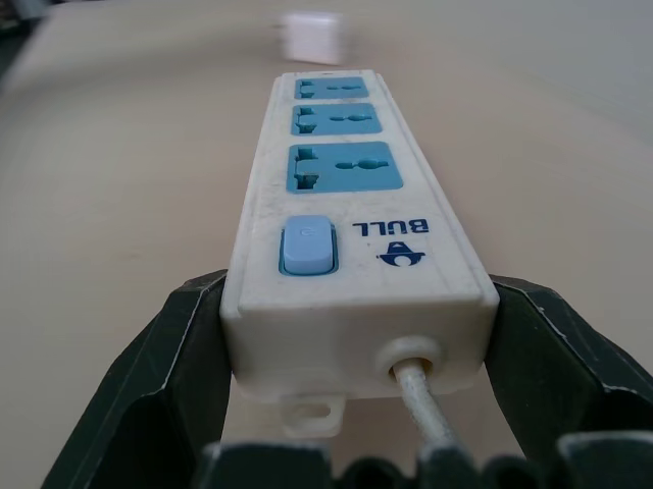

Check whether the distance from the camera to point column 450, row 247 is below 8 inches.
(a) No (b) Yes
(b)
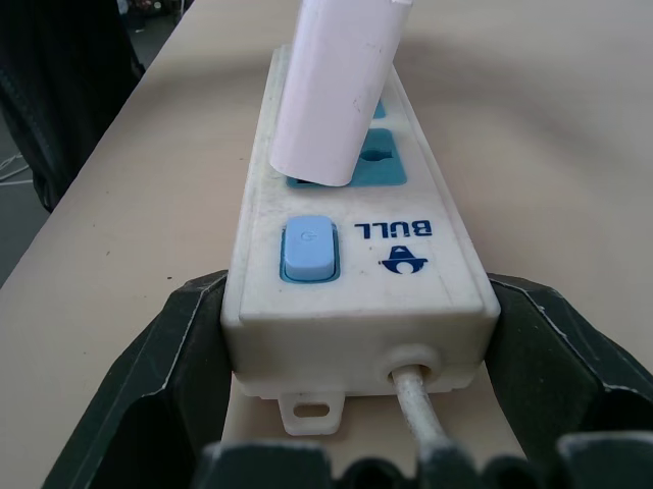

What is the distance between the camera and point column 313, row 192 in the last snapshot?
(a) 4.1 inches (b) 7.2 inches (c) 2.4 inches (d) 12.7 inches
(a)
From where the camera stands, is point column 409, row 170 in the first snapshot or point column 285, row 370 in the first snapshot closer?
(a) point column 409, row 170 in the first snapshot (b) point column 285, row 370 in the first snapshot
(b)
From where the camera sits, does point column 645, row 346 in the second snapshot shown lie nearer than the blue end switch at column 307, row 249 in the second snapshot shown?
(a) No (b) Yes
(a)
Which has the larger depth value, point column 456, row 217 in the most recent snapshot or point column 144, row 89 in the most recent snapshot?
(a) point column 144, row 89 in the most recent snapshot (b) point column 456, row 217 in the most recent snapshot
(a)
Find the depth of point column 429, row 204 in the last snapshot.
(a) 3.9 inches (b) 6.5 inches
(a)
